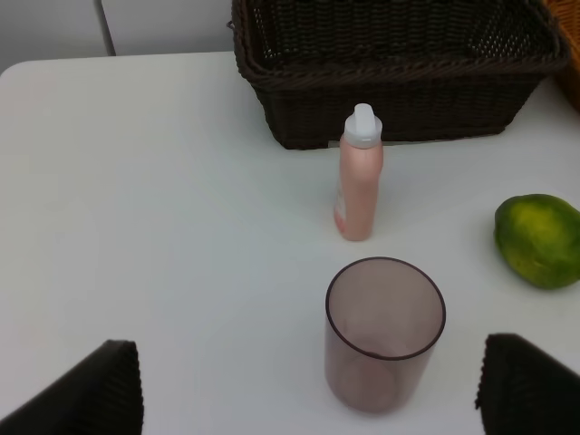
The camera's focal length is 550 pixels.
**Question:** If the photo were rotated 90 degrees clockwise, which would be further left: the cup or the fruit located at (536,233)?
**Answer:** The cup.

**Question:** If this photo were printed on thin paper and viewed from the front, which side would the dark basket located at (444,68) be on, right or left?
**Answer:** Right.

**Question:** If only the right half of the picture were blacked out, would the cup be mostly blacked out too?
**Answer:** Yes.

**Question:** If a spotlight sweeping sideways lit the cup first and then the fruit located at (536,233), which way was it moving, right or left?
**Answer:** Right.

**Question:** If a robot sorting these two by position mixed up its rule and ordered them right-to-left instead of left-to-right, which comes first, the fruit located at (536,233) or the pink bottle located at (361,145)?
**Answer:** The fruit.

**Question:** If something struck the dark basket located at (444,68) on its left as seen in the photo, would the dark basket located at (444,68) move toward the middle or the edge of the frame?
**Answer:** The edge.

